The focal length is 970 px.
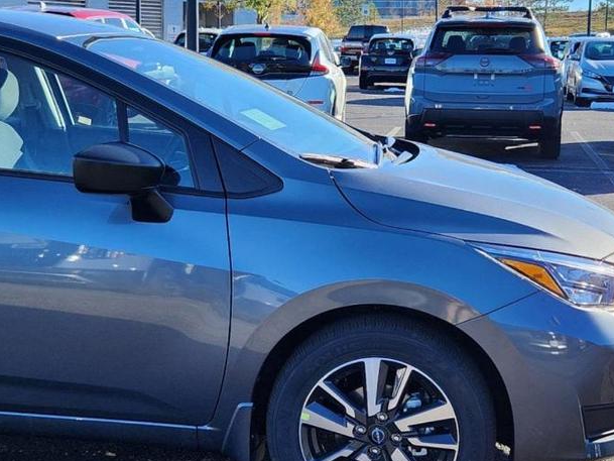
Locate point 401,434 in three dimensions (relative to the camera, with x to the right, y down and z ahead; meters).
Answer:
(0.31, 0.66, 3.15)

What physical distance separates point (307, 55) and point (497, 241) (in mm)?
8769

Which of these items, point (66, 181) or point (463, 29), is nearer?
point (66, 181)

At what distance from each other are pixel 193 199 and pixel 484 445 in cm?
123

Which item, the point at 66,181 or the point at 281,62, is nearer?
the point at 66,181

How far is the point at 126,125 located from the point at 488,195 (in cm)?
130

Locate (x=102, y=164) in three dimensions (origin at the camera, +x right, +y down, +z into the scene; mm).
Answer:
(-659, -211, 3116)

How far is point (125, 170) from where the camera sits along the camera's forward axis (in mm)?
3097

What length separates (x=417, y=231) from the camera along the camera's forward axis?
10.2ft

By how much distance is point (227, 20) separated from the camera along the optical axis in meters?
54.8

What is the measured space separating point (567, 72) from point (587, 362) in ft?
72.0

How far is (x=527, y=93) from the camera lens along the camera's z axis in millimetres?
11817

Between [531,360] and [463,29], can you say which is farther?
[463,29]

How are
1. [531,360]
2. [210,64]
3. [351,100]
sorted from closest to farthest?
[531,360] < [210,64] < [351,100]

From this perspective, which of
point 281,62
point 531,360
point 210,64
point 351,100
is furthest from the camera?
point 351,100

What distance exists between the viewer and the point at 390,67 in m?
27.4

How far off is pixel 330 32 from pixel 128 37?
4884 centimetres

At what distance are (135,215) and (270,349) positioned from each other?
0.62 metres

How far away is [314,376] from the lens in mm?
3113

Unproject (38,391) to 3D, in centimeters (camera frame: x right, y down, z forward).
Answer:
(-91, 55, 330)

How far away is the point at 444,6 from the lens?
6690 centimetres

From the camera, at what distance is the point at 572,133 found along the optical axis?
16.3m

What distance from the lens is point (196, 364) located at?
3.17m
